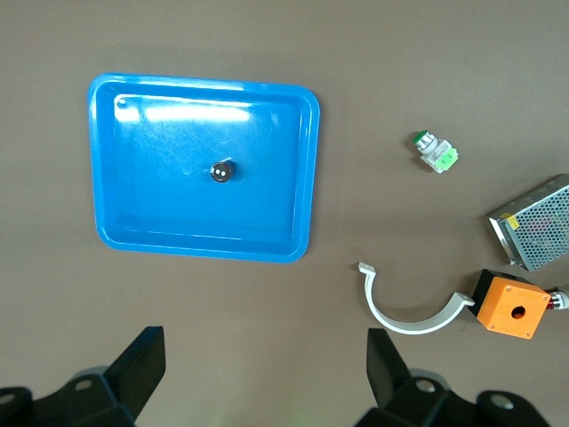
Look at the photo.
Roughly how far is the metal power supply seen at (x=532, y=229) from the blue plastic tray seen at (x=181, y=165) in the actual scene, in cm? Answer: 53.8 centimeters
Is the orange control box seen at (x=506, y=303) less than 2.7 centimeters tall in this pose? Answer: No
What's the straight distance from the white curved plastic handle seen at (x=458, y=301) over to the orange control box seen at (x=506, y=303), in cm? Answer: 6.9 centimeters
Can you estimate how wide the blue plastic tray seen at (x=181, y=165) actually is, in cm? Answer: 33.1 centimeters
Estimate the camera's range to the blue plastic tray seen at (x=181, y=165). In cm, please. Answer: 53.5 centimeters
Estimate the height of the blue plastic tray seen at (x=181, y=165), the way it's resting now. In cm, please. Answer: 2.9 centimeters
